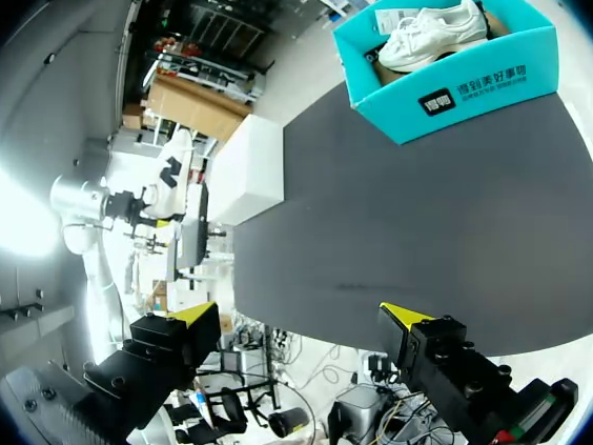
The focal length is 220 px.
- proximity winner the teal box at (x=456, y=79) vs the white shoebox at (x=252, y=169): teal box
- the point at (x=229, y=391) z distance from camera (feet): 4.9
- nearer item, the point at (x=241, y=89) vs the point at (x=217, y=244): point at (x=217, y=244)
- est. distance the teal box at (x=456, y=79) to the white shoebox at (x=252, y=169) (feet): 1.9
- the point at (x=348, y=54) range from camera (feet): 1.2
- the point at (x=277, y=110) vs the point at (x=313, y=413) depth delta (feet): 4.1
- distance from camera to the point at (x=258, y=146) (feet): 2.3
